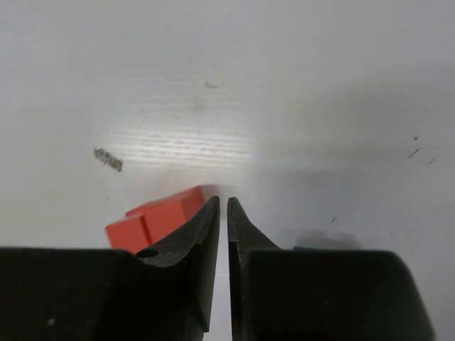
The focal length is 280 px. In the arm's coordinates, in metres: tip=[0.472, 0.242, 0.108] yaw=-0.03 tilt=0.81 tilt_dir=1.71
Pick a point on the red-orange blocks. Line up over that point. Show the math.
Red-orange blocks: at (160, 217)
Going straight down, the gripper lands at: (245, 183)
Error right in the picture ~ -0.049 m
Error up in the picture ~ -0.017 m
Picture right, in the arm's axes = (cos(yaw), sin(yaw)) = (cos(-0.03), sin(-0.03)) = (1.000, -0.030)
Picture up, in the arm's axes = (-sin(yaw), cos(yaw)) = (0.030, 1.000)
Move = error right * picture right + error up * picture up = -0.049 * (1.000, -0.030) + (-0.017) * (0.030, 1.000) = (-0.050, -0.016) m
Target = tip + move = (0.472, 0.242) + (-0.050, -0.016) = (0.422, 0.226) m
Length of the move = sqrt((-0.050)**2 + (-0.016)**2) = 0.052 m
Lined up to begin with (within 0.02 m)? 0.052 >= 0.02, so no
